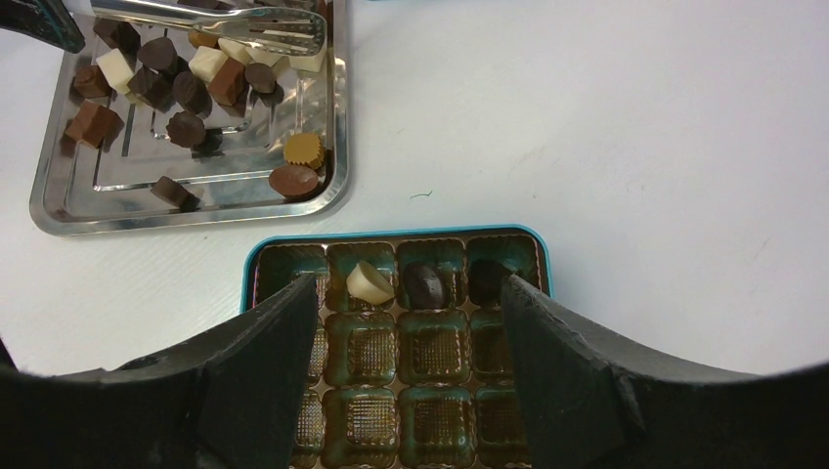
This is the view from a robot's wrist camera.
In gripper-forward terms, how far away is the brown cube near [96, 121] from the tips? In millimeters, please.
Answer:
215 millimetres
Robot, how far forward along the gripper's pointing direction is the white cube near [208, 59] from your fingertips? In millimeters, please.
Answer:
260 millimetres
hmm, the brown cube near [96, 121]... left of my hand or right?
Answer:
Left
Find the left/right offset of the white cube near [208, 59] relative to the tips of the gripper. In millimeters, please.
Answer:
Left by 172 millimetres
